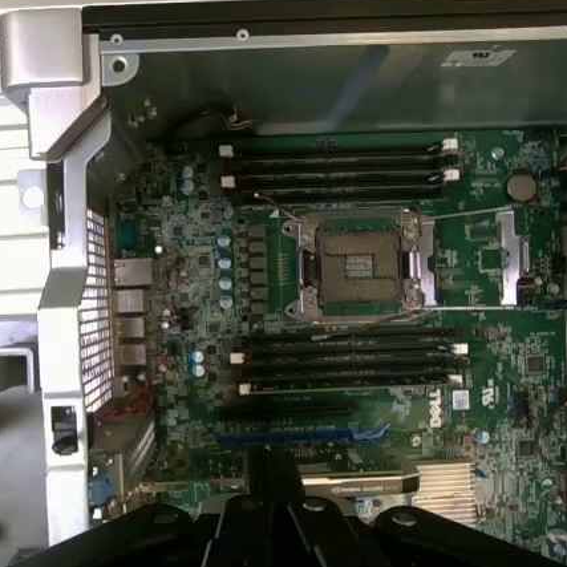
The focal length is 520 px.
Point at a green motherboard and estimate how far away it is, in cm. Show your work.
Position in the image: (356, 292)
Endpoints: (144, 354), (564, 344)
Size in pixels = sqrt((564 - 144)^2 + (354 - 344)^2) = 420 px
Actual size: about 29.3 cm
Distance = focal length * actual size / size in pixels = 520 * 29.3 / 420 = 36.3 cm
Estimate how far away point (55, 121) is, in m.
0.209
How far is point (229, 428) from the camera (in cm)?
36.4
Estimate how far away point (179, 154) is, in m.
0.360
